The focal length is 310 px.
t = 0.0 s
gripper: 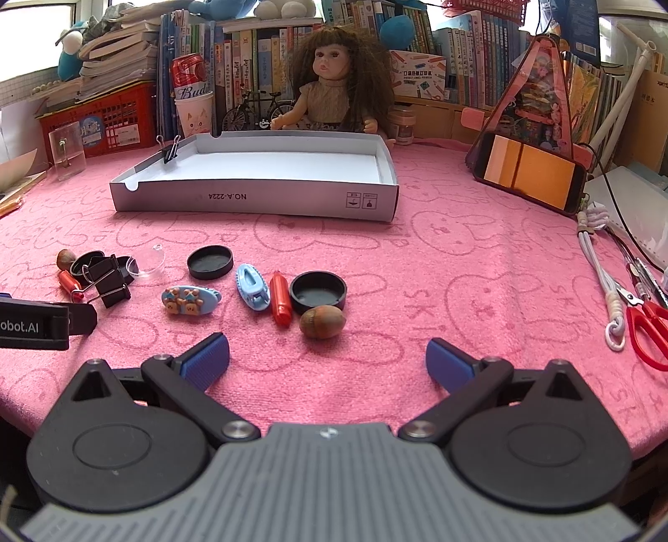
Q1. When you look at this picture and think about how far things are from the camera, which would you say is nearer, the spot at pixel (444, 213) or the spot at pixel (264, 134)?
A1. The spot at pixel (444, 213) is closer.

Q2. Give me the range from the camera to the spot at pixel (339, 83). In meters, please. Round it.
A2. About 0.47m from the camera.

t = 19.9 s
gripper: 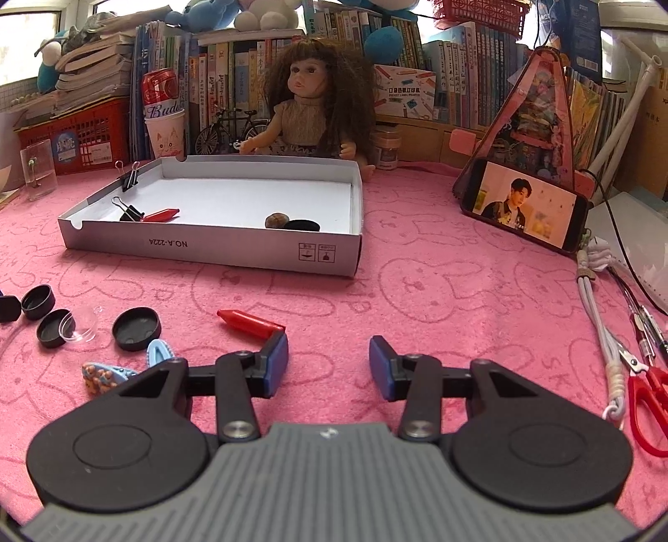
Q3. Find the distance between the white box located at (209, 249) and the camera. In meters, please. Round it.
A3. The white box located at (209, 249) sits about 0.23m away.

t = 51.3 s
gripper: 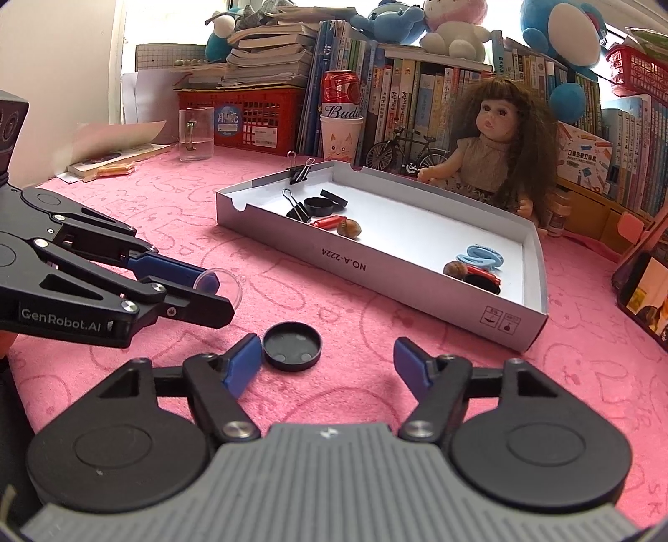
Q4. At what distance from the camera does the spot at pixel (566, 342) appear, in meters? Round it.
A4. About 0.20m from the camera.

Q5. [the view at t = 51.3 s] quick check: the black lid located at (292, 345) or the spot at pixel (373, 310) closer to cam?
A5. The closer one is the black lid located at (292, 345).

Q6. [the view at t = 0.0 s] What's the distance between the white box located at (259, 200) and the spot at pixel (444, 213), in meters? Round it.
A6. Close to 0.19m.

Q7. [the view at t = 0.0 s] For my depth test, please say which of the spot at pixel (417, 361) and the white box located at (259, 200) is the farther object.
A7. It would be the white box located at (259, 200).

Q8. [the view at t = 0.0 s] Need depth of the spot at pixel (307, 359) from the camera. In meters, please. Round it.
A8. About 0.16m from the camera.

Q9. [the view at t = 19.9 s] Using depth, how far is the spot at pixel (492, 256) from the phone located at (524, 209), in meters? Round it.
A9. Best guess: 0.11m.

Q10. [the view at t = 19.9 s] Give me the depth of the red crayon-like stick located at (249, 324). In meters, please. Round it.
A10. Looks like 0.18m.

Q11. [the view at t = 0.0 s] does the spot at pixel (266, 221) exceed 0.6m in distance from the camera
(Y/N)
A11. N

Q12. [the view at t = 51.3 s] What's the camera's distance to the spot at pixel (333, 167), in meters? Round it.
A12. The spot at pixel (333, 167) sits about 0.46m away.

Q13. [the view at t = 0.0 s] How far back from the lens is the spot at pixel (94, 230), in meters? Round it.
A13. Around 0.26m.

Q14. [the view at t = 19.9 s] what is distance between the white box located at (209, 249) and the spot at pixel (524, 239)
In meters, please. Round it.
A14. It's about 0.35m.

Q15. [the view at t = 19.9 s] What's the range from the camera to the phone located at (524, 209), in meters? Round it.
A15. Its depth is about 0.33m.

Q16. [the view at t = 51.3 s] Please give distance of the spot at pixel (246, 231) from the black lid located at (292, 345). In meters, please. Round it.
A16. I'd say 0.14m.

